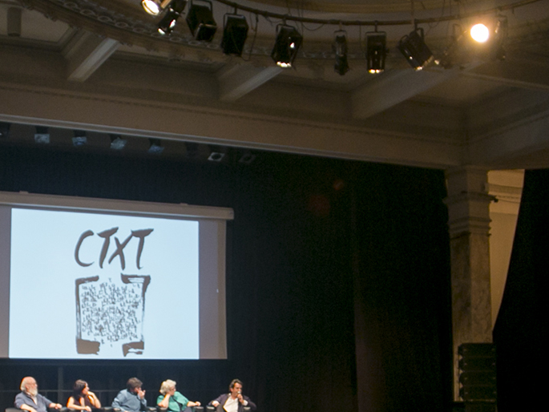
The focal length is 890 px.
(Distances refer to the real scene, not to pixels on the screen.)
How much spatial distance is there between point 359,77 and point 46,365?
17.8ft

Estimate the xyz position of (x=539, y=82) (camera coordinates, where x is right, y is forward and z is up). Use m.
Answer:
(2.83, 9.96, 1.29)

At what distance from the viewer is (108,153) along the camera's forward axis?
1235cm

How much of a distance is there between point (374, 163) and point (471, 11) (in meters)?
5.29

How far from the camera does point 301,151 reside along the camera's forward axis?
35.3 feet

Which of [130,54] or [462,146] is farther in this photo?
[462,146]

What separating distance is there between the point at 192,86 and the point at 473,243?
4.25 meters

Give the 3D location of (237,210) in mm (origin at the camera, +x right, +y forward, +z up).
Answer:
(-556, 13095, -80)

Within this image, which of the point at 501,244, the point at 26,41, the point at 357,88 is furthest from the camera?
the point at 501,244

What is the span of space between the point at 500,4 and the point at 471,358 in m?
4.89

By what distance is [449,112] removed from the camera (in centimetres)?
1170

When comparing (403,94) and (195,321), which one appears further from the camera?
(195,321)

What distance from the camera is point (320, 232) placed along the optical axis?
13638mm

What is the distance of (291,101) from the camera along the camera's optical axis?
1057 centimetres

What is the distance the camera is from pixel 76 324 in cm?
1146

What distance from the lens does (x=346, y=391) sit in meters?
13.4

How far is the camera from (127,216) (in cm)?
1208

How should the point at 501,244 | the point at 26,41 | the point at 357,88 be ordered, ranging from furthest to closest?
the point at 501,244 > the point at 357,88 > the point at 26,41

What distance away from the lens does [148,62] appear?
31.9ft

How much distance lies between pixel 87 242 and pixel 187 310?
1.70 metres

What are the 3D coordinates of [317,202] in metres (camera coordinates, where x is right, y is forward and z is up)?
(0.65, 13.76, 0.03)

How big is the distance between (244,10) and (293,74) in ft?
9.03
